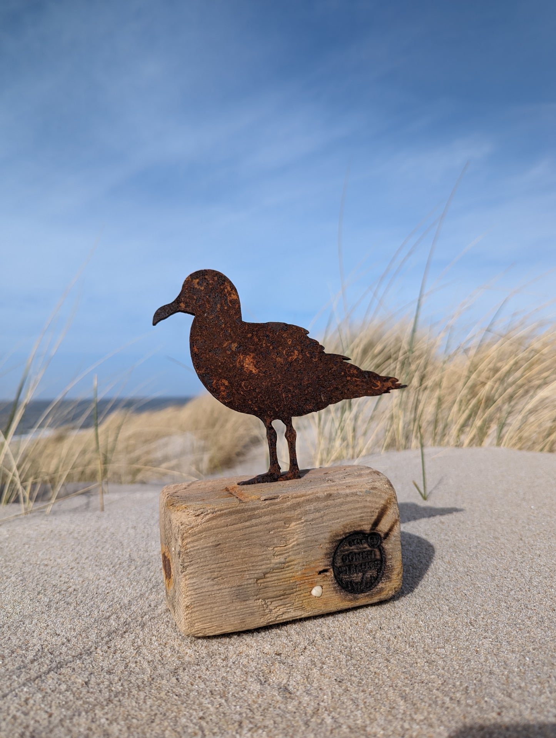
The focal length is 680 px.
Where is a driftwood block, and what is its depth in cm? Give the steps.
Pixel: (278, 548)
Opposite edges: (162, 566), (397, 528)
Apparent size = sqrt((397 - 162)^2 + (566 - 528)^2) = 238 px
Real size ≈ 12.8 cm
Distance from the camera = focal length * real size / apparent size = 680 * 12.8 / 238 = 36.6 cm
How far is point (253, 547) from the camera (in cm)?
35.9
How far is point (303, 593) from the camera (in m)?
0.368
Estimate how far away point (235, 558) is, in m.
0.356
